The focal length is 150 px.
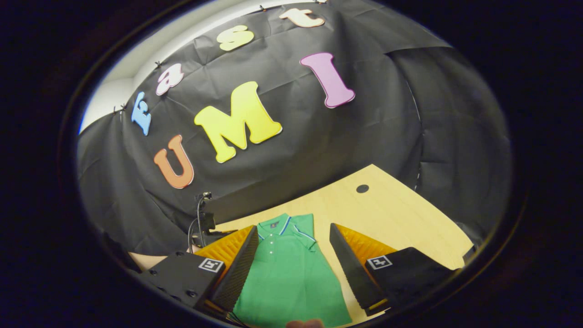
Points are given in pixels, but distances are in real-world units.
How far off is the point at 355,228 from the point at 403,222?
0.162 m

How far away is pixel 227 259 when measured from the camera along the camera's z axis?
77 millimetres

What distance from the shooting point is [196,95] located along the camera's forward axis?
535mm

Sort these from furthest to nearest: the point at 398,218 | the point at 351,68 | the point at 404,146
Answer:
1. the point at 404,146
2. the point at 351,68
3. the point at 398,218

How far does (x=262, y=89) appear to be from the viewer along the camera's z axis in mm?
549

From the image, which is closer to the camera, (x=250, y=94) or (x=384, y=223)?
(x=384, y=223)

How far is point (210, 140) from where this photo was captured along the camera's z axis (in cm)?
61.3

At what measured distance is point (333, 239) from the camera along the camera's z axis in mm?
125

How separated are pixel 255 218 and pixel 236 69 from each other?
2.839ft

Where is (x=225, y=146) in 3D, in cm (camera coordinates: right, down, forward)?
(-30.9, -11.5, 62.5)

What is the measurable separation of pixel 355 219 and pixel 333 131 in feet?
1.390

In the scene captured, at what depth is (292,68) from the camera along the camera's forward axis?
51.5 centimetres

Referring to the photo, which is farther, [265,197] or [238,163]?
[265,197]

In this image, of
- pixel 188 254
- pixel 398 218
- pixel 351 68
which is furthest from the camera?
pixel 351 68

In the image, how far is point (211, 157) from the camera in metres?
0.642

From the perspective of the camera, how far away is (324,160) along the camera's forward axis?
0.677 meters

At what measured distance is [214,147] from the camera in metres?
0.626

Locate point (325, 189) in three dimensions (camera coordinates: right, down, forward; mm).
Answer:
(165, 122, 696)

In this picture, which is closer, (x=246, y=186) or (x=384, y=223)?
(x=384, y=223)

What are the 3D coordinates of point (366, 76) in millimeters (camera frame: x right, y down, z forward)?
(357, -500, 503)

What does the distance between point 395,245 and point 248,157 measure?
2.221 ft

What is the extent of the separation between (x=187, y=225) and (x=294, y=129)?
1009 mm

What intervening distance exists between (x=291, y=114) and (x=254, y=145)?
224mm
